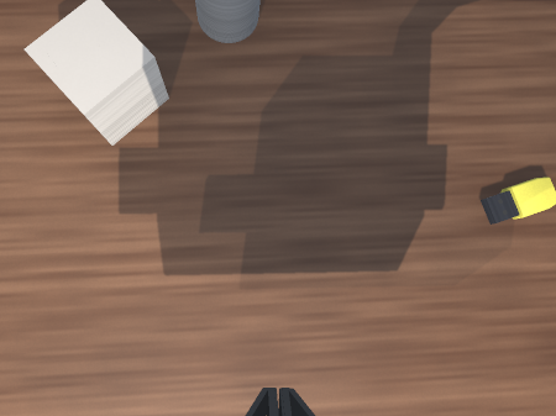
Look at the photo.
**Question:** Measure the sideways offset of the block from the jaws. Give it in cm. Reply in plain English.
**Answer:** For the block: 6.3 centimeters to the left.

**Question:** Estimate the sideways and vertical offset of the spot at (284,106) from the gripper's line of sight. Give it in cm. Reply in plain English.
**Answer:** Go 0.9 centimeters to the right and 7.2 centimeters up.

**Question:** what in-plane offset gets the end effector aligned with the USB stick in the wrist cam view
Give it in cm. Reply in plain English.
**Answer:** 11.3 centimeters to the right and 3.5 centimeters up should do it.

**Question:** Does the spot at (6,25) appear on the left or right relative to the tool tip? Reply in plain English.
**Answer:** Should be left.

**Question:** on the wrist cam picture how far up or down is the block from where the fingers aim
Give it in cm. Reply in plain English.
**Answer:** Shift 8.9 centimeters up to line up.

